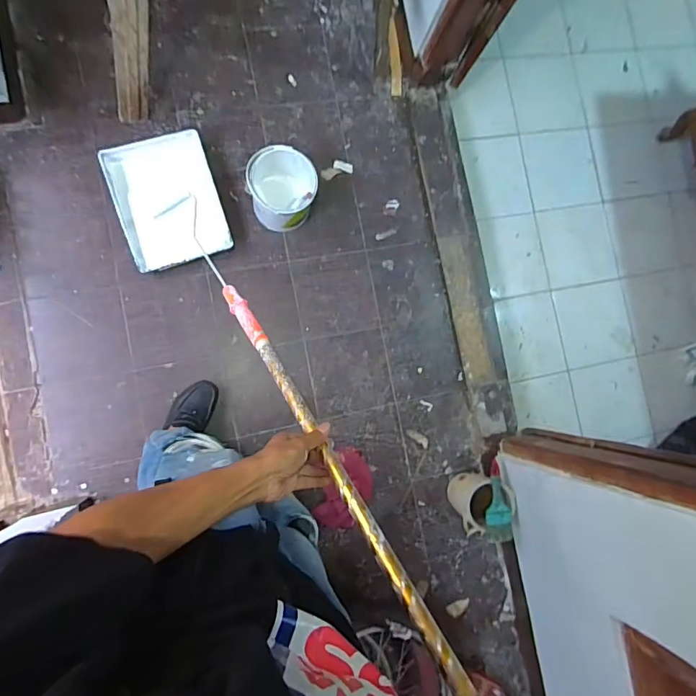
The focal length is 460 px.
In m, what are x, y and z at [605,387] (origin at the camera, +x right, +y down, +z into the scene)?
(0.969, 0.148, 1.747)

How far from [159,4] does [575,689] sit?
2285 mm

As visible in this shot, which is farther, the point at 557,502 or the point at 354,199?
the point at 354,199

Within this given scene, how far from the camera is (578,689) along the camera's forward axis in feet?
3.918

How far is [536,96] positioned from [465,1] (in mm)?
747

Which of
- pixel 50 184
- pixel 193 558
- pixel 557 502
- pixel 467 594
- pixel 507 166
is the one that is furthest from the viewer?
pixel 507 166

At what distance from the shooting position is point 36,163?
134.8 cm

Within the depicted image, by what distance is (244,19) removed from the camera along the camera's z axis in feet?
4.861

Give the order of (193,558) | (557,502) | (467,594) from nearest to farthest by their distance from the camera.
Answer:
(193,558) → (557,502) → (467,594)

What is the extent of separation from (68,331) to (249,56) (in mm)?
1016

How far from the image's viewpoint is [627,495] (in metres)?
0.935

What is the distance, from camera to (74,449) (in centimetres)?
131.4

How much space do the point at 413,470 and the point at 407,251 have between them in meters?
0.708

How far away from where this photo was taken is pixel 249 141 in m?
1.457

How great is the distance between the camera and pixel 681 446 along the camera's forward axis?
1626 millimetres

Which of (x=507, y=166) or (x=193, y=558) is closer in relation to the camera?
(x=193, y=558)

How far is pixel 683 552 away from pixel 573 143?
1555mm

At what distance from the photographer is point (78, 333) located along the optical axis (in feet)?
4.408

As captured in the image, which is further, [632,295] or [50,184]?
[632,295]

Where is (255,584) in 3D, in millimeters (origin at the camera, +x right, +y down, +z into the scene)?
(-95, 243, 477)

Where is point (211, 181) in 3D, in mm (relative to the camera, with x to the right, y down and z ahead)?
(-397, -483, 1350)

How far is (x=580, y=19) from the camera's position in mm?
1835

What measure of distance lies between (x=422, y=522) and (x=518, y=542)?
0.284 m
